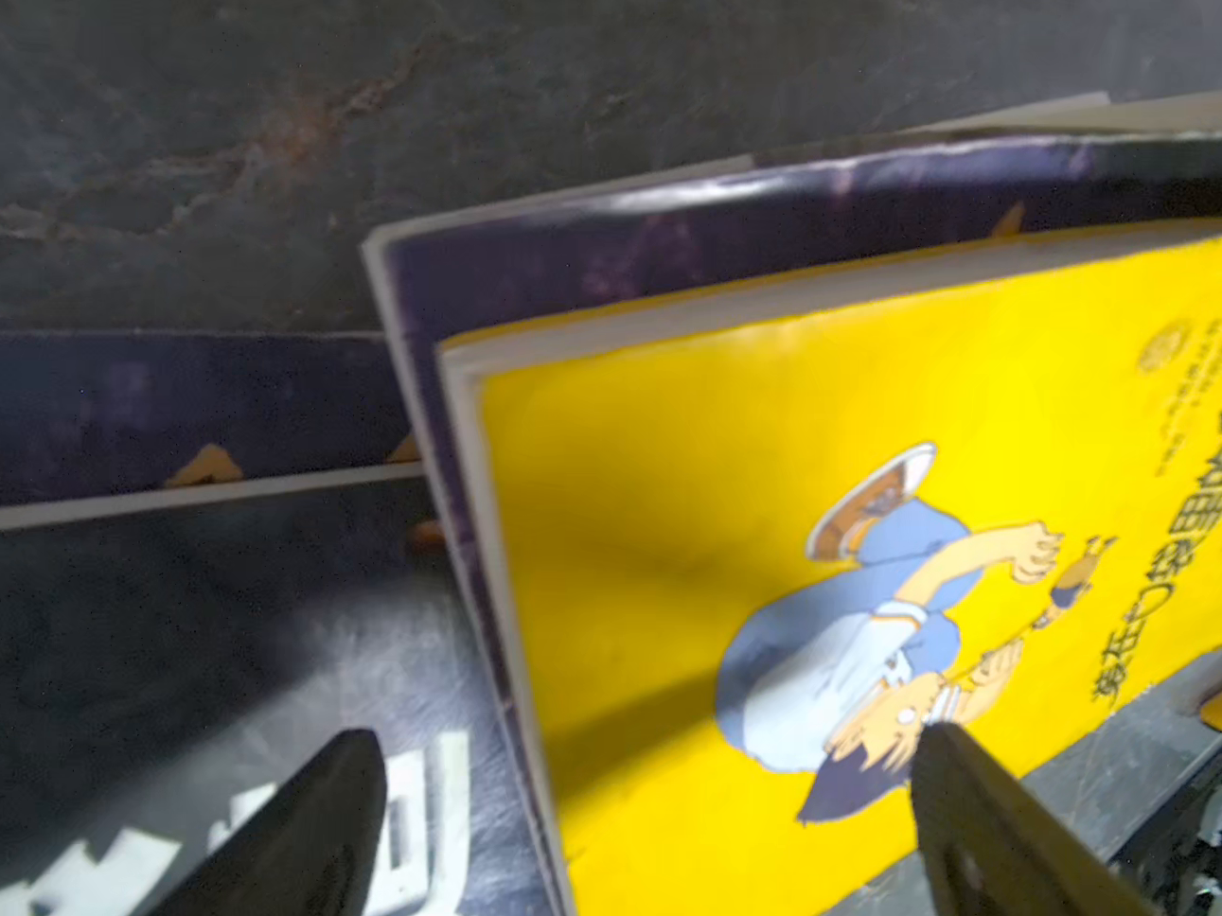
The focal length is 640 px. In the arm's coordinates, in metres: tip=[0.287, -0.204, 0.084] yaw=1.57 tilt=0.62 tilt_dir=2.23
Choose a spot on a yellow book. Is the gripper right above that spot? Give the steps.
Yellow book: at (862, 501)
Spot straight below the gripper: (629, 770)
Gap right in the image: about 0.030 m
Gap up in the image: about 0.037 m
Image right, in the arm's axes = (cos(yaw), sin(yaw)) = (cos(1.57), sin(1.57)) = (0.001, 1.000)
Image up, in the arm's axes = (-sin(yaw), cos(yaw)) = (-1.000, 0.001)
Move = gap right * image right + gap up * image up = 0.030 * (0.001, 1.000) + 0.037 * (-1.000, 0.001) = (-0.037, 0.030) m
Target = tip + move = (0.287, -0.204) + (-0.037, 0.030) = (0.250, -0.174) m
Distance to move = sqrt((-0.037)^2 + 0.030^2) = 0.048 m
Lined up (within 0.02 m)? 0.048 >= 0.02, so no
